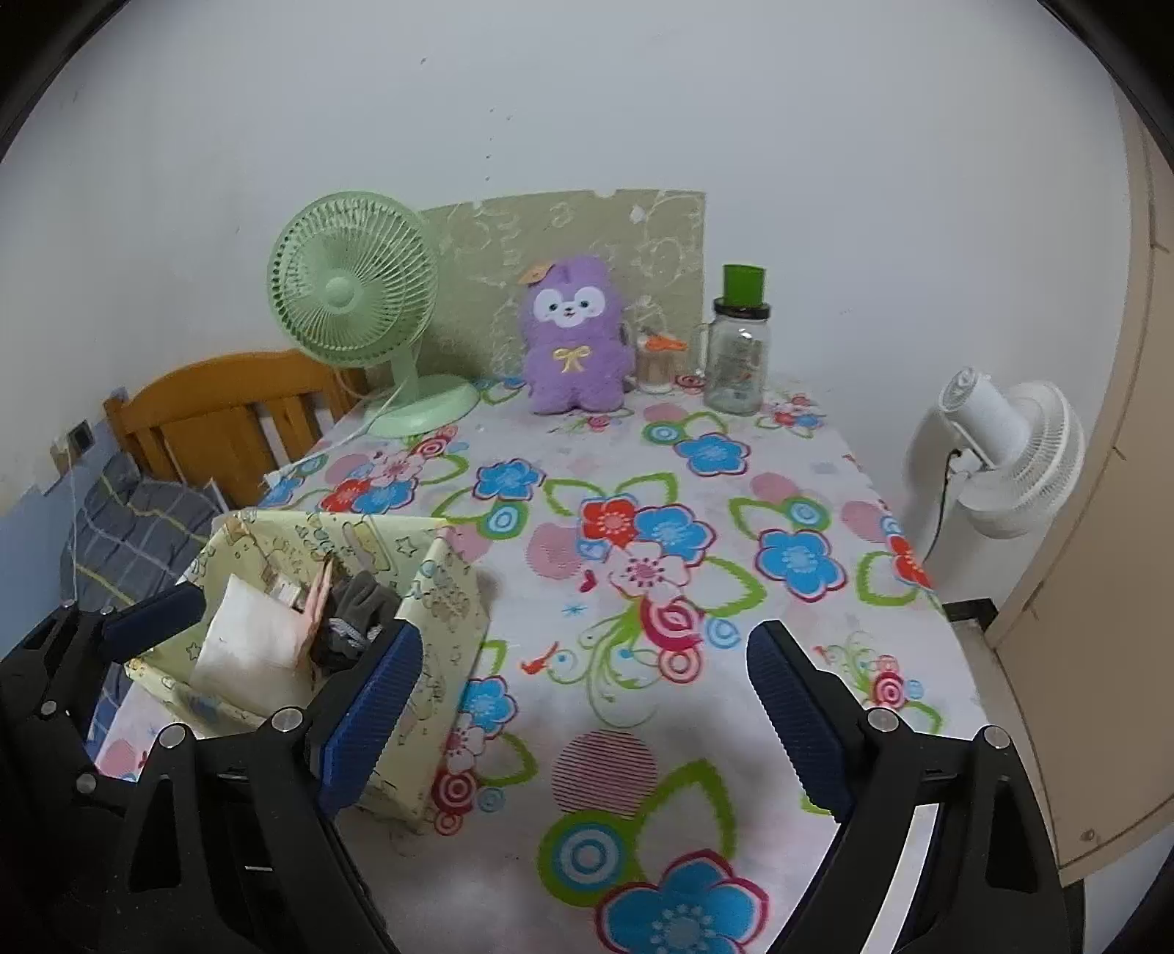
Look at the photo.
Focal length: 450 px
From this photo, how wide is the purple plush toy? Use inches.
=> 5.0 inches
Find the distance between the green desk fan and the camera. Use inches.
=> 15.9 inches
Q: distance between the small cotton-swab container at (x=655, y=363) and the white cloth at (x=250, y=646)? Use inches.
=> 21.7 inches
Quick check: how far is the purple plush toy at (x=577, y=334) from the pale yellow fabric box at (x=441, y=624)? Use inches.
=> 16.4 inches
